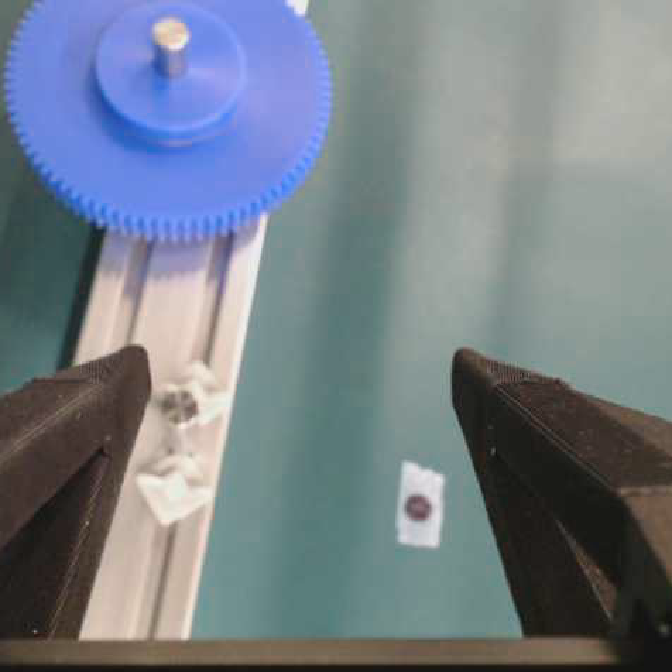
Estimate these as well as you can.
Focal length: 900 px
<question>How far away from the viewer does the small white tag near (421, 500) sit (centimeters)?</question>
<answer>34.6cm</answer>
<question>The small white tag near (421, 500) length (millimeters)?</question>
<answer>30mm</answer>
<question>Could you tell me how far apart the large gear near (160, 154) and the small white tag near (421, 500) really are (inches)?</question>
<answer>6.4in</answer>
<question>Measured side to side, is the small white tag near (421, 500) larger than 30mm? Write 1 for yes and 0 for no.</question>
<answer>0</answer>
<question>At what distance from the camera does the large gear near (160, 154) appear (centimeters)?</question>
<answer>31.8cm</answer>
